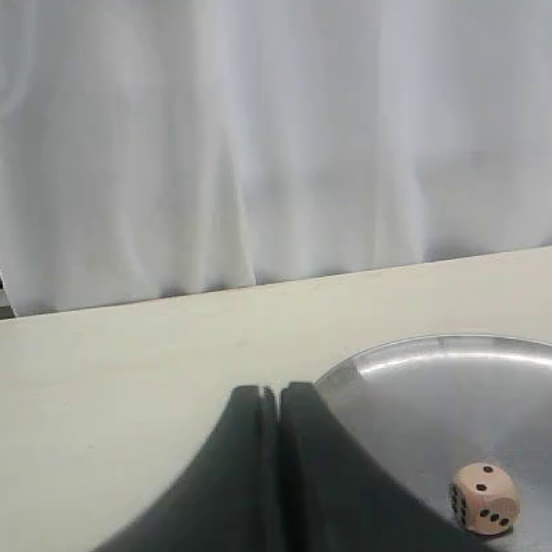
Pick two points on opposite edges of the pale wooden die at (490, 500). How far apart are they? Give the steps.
Actual size: about 3.6 cm
Opposite edges: (451, 500), (519, 500)
Size in the image = 519 - 451 = 68 px
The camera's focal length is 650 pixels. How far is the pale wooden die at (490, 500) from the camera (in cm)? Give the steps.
Depth = focal length * actual size / size in the image = 650 * 3.6 / 68 = 34.4 cm
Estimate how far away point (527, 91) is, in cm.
65.0
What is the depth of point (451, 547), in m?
0.066
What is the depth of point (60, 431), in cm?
49.3
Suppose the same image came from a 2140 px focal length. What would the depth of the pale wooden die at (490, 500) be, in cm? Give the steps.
Depth = focal length * actual size / size in the image = 2140 * 3.6 / 68 = 113.3 cm
